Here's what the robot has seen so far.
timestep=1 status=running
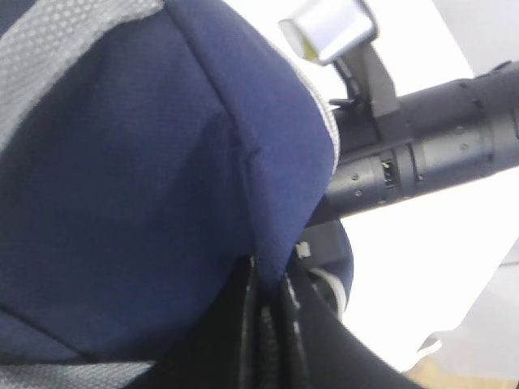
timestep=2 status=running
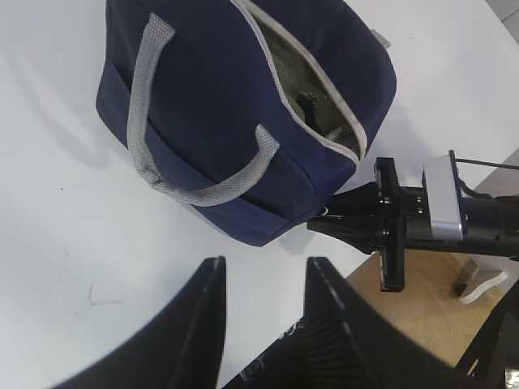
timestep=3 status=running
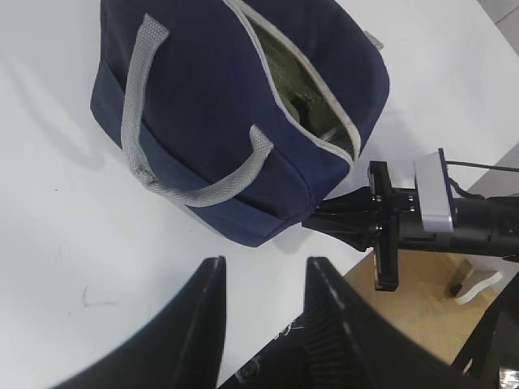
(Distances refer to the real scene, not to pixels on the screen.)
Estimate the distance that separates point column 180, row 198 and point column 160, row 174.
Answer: 0.031 m.
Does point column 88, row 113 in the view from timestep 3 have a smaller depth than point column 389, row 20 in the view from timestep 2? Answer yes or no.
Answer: Yes.
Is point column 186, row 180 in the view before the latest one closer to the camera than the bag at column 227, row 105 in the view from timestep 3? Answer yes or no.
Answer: No.
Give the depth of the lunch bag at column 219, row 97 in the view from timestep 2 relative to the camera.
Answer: 0.279 m.
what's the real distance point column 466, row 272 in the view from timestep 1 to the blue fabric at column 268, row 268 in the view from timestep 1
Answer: 0.525 m.
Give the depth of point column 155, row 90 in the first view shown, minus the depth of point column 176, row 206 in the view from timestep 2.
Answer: -0.324 m.
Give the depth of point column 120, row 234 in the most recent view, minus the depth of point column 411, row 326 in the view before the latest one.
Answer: -0.976 m.
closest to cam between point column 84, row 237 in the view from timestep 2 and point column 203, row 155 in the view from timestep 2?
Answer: Point column 203, row 155 in the view from timestep 2.
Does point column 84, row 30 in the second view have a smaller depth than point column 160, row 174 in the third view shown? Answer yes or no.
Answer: No.
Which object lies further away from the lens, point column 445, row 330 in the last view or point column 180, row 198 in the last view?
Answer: Point column 445, row 330 in the last view.
